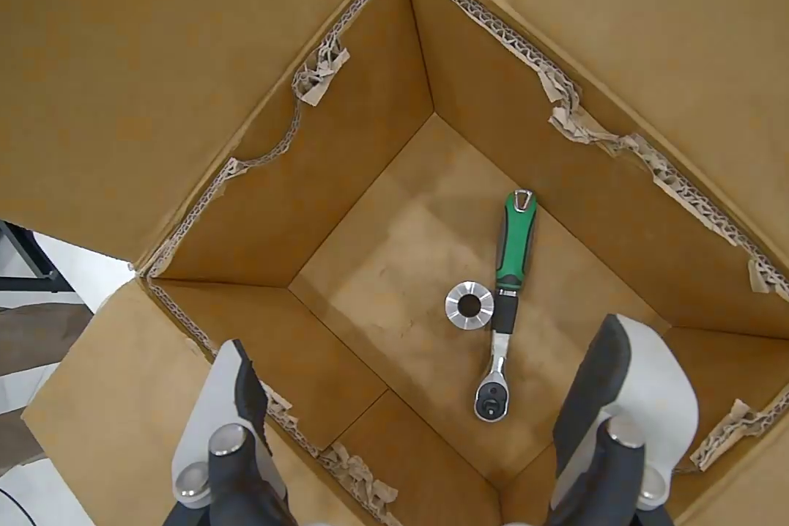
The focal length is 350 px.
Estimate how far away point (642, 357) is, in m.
0.084
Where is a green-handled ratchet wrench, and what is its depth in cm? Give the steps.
Position in the image: (514, 247)
Edges: (488, 422), (522, 189)
Size in the image = √((522 − 488)² + (422 − 189)²) = 235 px
Physical size ≈ 20.6 cm
Depth = focal length × physical size / size in the image = 350 × 20.6 / 235 = 30.7 cm
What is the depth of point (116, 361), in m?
0.201
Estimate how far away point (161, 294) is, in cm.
20.7
